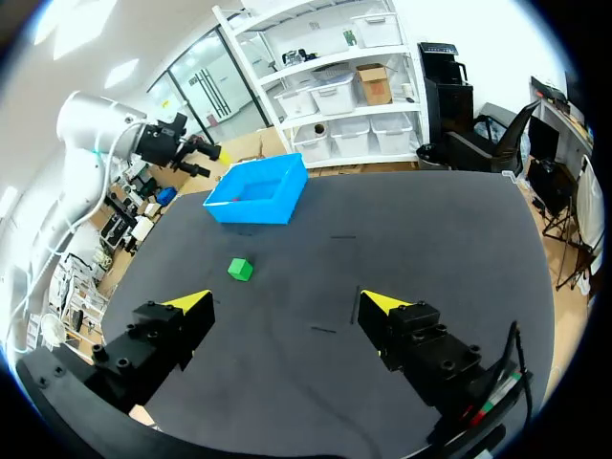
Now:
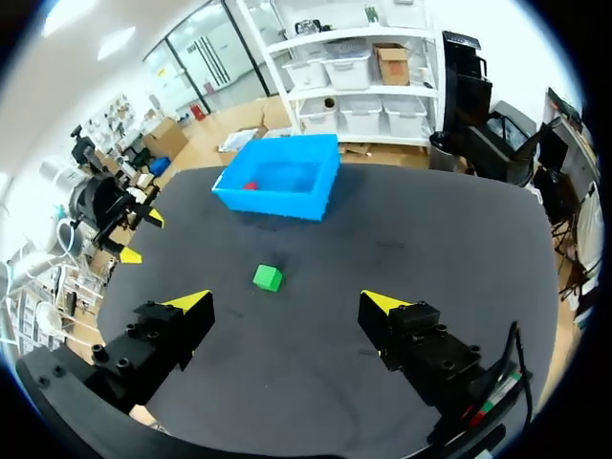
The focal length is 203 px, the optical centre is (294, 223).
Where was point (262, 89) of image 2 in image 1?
[261, 120]
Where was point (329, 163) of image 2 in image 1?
[294, 172]
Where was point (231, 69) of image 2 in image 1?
[232, 101]
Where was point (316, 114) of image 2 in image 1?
[309, 140]
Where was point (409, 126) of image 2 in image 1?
[397, 143]
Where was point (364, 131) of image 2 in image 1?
[355, 153]
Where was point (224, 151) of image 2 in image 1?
hidden
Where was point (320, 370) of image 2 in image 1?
[279, 346]
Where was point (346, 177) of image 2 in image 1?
[313, 187]
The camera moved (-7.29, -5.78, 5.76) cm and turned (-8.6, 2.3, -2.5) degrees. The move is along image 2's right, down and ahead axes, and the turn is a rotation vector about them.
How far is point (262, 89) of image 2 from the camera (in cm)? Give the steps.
Match in image 1: (261, 120)
Lens distortion: too large to triangulate
Depth by eye: about 292.7 cm
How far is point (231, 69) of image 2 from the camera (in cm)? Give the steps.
Match in image 1: (232, 101)
Lens distortion: too large to triangulate
Depth by eye: about 265.2 cm
